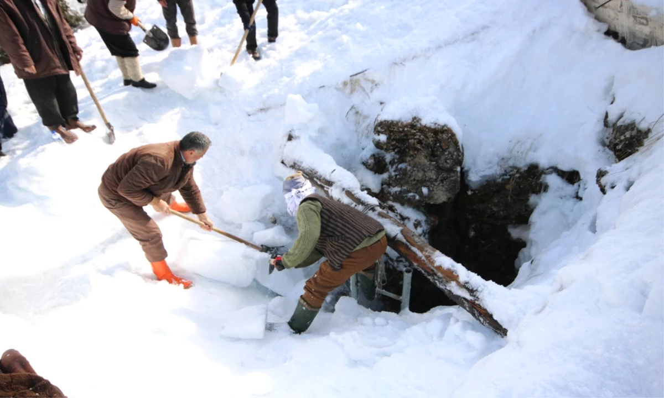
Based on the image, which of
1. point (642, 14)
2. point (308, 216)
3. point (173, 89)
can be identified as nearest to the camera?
point (308, 216)

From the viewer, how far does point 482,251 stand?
4832 millimetres

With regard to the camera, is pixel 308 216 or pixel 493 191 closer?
pixel 308 216

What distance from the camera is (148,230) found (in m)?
3.46

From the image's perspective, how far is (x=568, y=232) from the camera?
3693mm

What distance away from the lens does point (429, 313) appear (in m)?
3.36

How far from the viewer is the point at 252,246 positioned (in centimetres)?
391

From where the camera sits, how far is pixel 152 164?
311 centimetres

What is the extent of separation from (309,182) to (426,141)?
1.35 m

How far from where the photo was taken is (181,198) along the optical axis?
455cm

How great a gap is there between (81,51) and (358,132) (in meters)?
3.30

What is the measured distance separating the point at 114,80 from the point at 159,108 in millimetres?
905

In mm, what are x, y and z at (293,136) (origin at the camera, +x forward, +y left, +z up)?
(4457, 437, 714)

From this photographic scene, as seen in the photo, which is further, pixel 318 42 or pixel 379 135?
pixel 318 42

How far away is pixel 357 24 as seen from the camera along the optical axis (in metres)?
5.61

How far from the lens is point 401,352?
2.74m

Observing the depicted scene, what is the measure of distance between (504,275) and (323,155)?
258 centimetres

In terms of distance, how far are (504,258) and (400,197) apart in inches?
59.0

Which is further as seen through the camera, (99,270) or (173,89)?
(173,89)

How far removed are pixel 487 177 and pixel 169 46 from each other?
492 cm

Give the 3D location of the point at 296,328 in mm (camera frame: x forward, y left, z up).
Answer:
(3258, 297, -1079)

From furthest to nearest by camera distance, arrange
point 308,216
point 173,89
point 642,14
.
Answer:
point 173,89, point 642,14, point 308,216

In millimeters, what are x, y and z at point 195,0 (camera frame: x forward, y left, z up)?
(6590, 2304, 3337)
